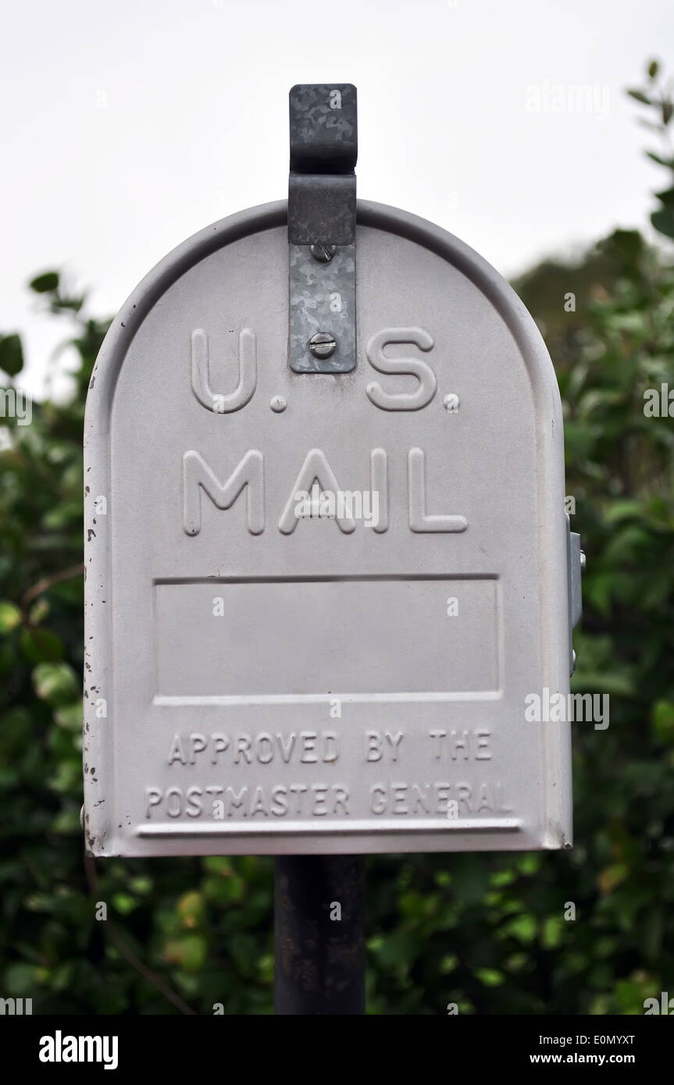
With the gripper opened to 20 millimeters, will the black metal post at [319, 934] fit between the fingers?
Nope.

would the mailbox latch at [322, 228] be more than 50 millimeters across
Nope.

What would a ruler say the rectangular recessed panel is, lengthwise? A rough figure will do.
116 millimeters.

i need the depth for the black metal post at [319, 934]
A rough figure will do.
545 millimeters.

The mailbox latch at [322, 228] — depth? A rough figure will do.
507 millimeters.

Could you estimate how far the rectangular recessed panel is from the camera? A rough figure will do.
499 millimeters.

